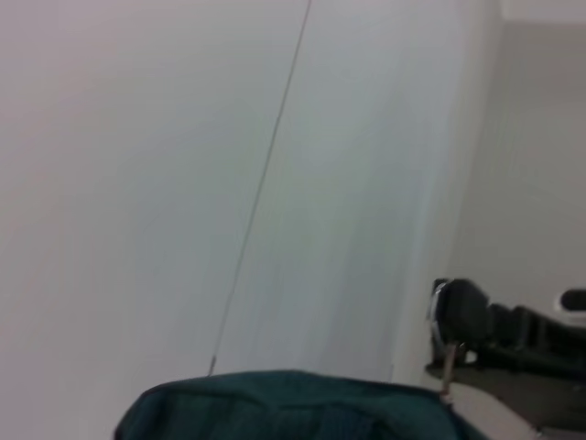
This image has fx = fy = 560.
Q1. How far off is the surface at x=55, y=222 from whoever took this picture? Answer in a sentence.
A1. The image puts the surface at x=55, y=222 at a depth of 41.8 cm.

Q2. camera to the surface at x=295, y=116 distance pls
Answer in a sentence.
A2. Relative to the camera, the surface at x=295, y=116 sits at a depth of 67.3 cm.

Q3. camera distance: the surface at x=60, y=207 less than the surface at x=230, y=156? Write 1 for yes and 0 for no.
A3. 1

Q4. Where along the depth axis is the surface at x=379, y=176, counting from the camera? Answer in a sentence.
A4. The depth of the surface at x=379, y=176 is 93.7 cm.

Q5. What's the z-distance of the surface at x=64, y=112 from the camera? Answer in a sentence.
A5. The scene depth at the surface at x=64, y=112 is 40.8 cm.

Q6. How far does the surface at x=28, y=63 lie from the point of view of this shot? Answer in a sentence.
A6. Judging by eye, the surface at x=28, y=63 is 37.8 cm from the camera.

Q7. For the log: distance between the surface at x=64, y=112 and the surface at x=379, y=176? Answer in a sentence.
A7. Measured point to point, the surface at x=64, y=112 and the surface at x=379, y=176 are 61.6 cm apart.

